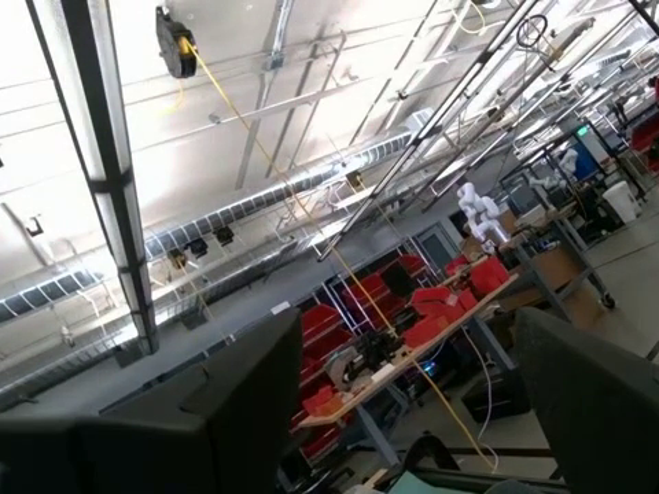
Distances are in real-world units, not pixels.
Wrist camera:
The estimated distance from the spot at (x=515, y=430) to the spot at (x=124, y=24) is 10.5 ft.
Of the spot at (x=639, y=50) and the spot at (x=58, y=260), the one nearer the lens is the spot at (x=58, y=260).
Measured from the camera, the spot at (x=602, y=317) is 11.3 ft away.
Seen from the camera, the spot at (x=124, y=24) lies at a depth of 7.7 ft.
Between the spot at (x=510, y=144) and the spot at (x=515, y=430), the one closer to the camera is the spot at (x=515, y=430).
The camera sees the spot at (x=593, y=153) at a depth of 16.5 ft.
The 3D distance between the spot at (x=58, y=260) and the spot at (x=593, y=153) comes to 18.2 ft.
